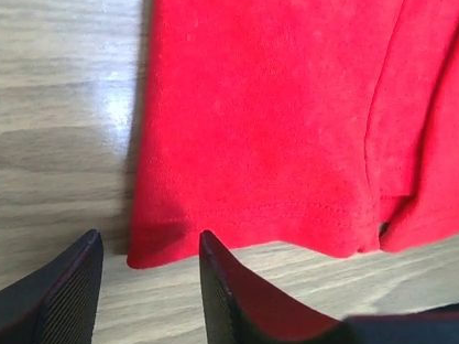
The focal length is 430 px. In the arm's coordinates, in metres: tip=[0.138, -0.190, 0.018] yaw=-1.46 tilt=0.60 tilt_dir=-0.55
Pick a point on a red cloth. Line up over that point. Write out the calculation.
Red cloth: pixel (330, 93)
Where the gripper would land: (142, 235)
Gap right in the image ≈ 0.074 m
Gap up in the image ≈ 0.044 m
Image right, in the arm's axes = (cos(yaw), sin(yaw)) = (cos(-1.46), sin(-1.46)) = (0.111, -0.994)
Image up, in the arm's axes = (-sin(yaw), cos(yaw)) = (0.994, 0.111)
Move = gap right · image right + gap up · image up = 0.074 · (0.111, -0.994) + 0.044 · (0.994, 0.111) = (0.052, -0.069) m
New position = tip + move = (0.138, -0.190) + (0.052, -0.069) = (0.190, -0.259) m
Length of the move = √(0.052² + (-0.069)²) = 0.086 m
Already lined up (within 0.02 m)? 0.086 ≥ 0.02, so no
